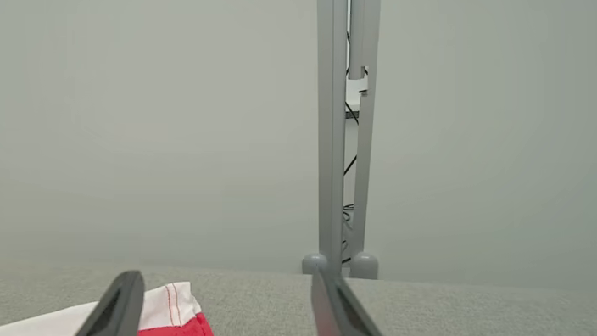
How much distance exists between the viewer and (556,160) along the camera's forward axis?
57.5cm

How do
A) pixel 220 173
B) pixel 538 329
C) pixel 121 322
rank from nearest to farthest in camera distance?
pixel 121 322 → pixel 538 329 → pixel 220 173

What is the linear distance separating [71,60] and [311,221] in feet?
1.40

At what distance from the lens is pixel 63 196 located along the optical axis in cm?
66.9

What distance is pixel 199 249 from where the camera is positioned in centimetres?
66.8

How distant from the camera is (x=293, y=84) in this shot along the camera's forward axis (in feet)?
1.91

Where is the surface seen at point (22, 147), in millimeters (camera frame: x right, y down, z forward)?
(-461, -42, 649)

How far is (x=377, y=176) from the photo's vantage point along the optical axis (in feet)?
2.01

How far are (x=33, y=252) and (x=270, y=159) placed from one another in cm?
50.0

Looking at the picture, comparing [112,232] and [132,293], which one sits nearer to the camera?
[132,293]

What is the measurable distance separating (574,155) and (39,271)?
623 millimetres

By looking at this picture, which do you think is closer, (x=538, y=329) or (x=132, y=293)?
(x=132, y=293)

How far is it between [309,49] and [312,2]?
0.169ft

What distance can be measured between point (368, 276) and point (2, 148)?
0.64 meters

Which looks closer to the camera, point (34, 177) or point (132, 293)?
point (132, 293)

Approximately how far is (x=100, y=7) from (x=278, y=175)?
0.34 meters

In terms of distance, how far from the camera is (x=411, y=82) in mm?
571

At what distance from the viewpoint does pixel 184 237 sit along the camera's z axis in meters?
0.67

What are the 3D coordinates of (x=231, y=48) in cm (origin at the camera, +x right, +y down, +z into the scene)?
(-9.0, -15.4, 57.5)

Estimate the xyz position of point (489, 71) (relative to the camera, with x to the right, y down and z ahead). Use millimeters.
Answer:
(217, -107, 556)

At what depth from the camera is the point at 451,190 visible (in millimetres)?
605

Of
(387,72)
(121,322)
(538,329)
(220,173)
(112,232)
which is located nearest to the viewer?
(121,322)

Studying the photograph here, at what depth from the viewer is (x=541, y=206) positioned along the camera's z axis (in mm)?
593
